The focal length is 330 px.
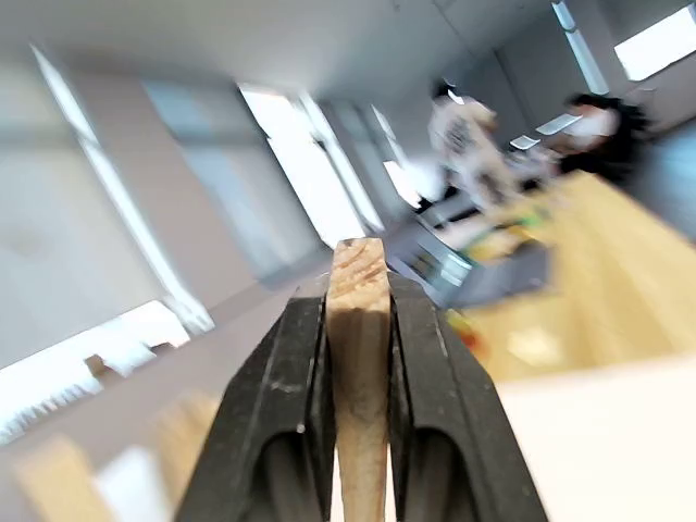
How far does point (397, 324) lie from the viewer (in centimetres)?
7.0

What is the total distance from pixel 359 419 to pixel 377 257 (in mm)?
41

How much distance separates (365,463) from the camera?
86 millimetres

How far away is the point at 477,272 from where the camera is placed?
0.91 m

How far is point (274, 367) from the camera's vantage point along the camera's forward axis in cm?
6.1

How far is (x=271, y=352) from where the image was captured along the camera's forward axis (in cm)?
6.4

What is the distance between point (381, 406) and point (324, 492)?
0.02 metres

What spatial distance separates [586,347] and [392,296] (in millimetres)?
467

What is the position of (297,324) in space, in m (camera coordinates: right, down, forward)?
(-0.012, 0.011, 0.071)

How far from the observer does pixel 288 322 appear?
71 mm

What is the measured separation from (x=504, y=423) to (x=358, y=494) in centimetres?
5.7

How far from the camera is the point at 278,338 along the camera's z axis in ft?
0.22

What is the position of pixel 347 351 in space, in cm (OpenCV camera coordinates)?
(-0.1, 1.7, 7.2)

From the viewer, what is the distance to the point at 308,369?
2.38 inches

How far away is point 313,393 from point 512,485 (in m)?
0.03

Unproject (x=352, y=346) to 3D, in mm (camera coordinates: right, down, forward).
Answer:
(0, 16, 72)

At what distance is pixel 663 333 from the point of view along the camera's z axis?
0.39m
